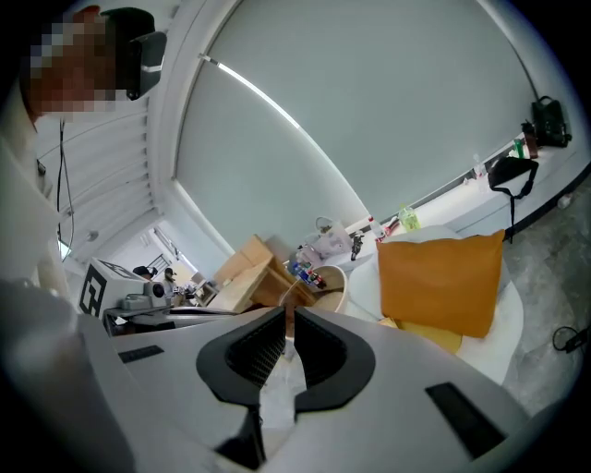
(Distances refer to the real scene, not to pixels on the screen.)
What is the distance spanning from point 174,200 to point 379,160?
98.57 inches

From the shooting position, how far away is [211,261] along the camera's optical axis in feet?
7.211

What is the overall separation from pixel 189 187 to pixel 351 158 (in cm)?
187.4

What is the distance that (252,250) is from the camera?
142.5 centimetres

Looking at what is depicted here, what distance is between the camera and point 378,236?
0.802 m

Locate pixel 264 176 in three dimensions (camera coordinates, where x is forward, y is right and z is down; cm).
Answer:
(112.6, -26.1, -50.3)

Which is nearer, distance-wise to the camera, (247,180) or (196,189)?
(247,180)

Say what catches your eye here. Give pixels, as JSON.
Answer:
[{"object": "orange pillow", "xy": [442, 282]}]

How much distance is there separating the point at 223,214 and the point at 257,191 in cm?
63.5

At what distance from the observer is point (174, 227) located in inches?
85.16

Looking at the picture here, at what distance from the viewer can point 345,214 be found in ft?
3.622

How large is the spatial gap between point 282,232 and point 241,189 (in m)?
0.583

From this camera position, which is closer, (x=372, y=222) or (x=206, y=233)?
(x=372, y=222)

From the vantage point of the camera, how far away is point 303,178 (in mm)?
1036

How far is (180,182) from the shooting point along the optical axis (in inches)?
60.03

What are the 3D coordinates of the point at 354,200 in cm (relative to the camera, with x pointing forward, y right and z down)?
(101.9, 45.7, -27.0)

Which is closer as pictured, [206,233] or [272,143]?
[272,143]

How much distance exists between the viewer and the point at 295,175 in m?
1.043
